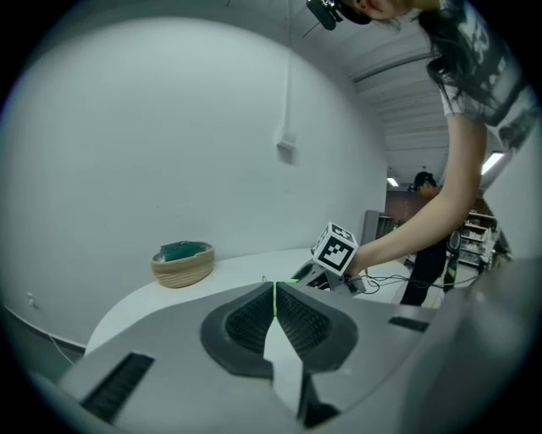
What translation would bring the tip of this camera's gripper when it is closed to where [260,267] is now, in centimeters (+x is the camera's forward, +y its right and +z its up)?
(38.5, -5.0, -14.9)

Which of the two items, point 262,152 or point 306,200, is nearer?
point 262,152

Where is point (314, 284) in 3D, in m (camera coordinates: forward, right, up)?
(0.248, 0.094, -0.144)

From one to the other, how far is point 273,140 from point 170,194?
1.706 ft

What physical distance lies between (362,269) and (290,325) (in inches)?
9.11

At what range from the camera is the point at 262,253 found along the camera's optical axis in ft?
2.092

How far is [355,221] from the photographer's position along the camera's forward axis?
1096 millimetres

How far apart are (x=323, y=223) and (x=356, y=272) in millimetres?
647

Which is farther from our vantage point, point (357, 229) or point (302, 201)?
point (357, 229)

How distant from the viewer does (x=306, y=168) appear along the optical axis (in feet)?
2.321

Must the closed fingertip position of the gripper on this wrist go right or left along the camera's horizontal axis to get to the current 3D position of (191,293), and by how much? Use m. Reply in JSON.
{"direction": "left", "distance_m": 0.230}

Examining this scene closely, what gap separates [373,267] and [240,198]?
71.6 centimetres

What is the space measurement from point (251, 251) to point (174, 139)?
58.8 centimetres

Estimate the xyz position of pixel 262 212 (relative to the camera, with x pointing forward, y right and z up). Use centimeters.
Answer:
(60.7, -4.2, 2.4)

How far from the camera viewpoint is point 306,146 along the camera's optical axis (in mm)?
686

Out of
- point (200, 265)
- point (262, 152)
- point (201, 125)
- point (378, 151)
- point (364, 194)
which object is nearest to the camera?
point (200, 265)

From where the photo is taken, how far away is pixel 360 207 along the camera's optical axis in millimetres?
1121

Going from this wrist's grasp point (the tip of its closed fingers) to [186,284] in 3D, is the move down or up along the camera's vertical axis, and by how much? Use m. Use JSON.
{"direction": "down", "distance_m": 0.148}

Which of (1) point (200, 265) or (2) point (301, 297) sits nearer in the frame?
(2) point (301, 297)

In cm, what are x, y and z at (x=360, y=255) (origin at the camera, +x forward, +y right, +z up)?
(21.9, 17.8, -7.6)

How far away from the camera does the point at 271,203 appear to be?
627 mm

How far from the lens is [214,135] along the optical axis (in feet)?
1.481

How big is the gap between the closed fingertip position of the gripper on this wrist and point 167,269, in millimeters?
359

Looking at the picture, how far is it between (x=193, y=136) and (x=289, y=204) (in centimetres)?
54.8

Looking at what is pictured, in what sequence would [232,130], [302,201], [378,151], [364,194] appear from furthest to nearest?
1. [378,151]
2. [364,194]
3. [302,201]
4. [232,130]

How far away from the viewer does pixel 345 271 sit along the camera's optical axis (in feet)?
0.767

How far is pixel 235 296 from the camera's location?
0.246 feet
